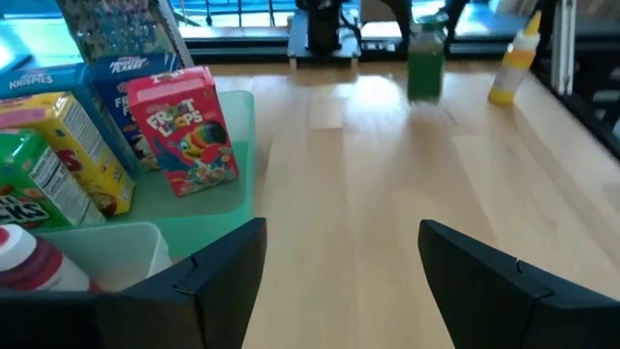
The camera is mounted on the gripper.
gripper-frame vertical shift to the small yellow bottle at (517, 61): Up 6.0 centimetres
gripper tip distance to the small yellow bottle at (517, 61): 44.3 centimetres
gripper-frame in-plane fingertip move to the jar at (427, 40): Right 12.8 centimetres / up 8.3 centimetres
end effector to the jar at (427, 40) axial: 31.7 centimetres
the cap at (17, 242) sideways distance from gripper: Left 20.0 centimetres
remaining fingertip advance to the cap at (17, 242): 7.6 centimetres
